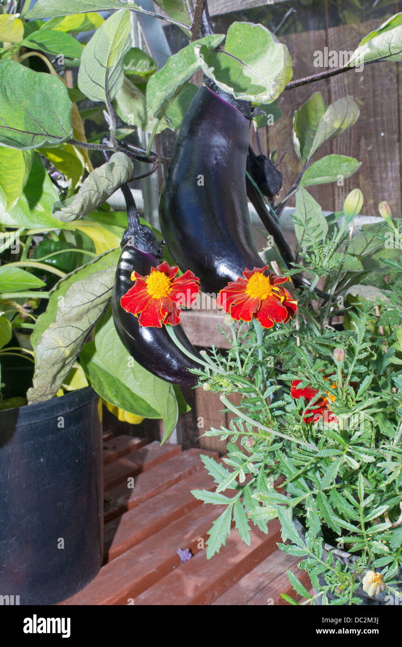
From where the picture was taken, the red and orange marigold flower @ (258, 298) is about 453 millimetres away.
The distance from the camera to the spot at pixel (181, 71) comes out to 481 millimetres.
The green eggplant leaf @ (69, 323) has a depth from the camera of 599 millimetres.
Relative to the camera, the spot at pixel (58, 454) is deeper than the spot at pixel (38, 123) by 185 millimetres.
The estimated depth of the spot at pixel (315, 450) from the camera is 469 millimetres.
The direct distance between the red and orange marigold flower @ (258, 298) and the green eggplant leaf @ (69, 323) works out to 201 millimetres.
The Euclidean distance from the spot at pixel (38, 123) to the spot at pixel (58, 454) measures 307 millimetres.
